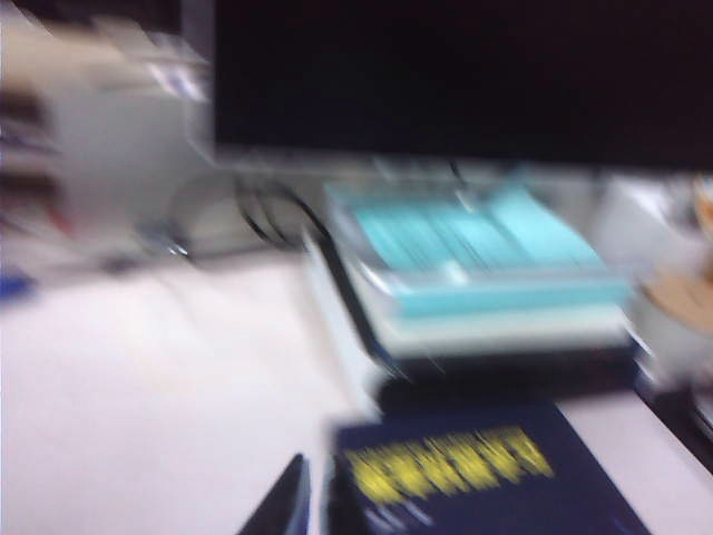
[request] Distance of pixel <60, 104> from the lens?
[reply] about 44 centimeters
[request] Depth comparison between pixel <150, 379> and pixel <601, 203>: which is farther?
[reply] pixel <601, 203>
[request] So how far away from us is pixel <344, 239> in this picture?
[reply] about 45 centimeters
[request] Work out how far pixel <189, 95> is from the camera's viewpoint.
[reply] about 47 centimeters
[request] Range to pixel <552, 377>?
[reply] about 46 centimeters
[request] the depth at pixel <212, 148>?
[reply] about 34 centimeters
